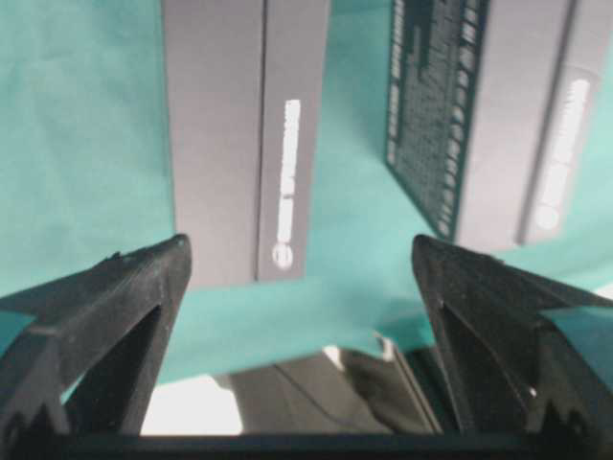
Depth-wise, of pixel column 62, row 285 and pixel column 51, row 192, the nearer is pixel column 62, row 285.
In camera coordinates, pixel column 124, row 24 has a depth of 27cm.
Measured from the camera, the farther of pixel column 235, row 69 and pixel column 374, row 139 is pixel column 374, row 139.
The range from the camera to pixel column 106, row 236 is 33cm.
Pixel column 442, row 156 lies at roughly 27cm from the camera.
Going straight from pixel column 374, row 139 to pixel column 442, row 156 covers 7cm.
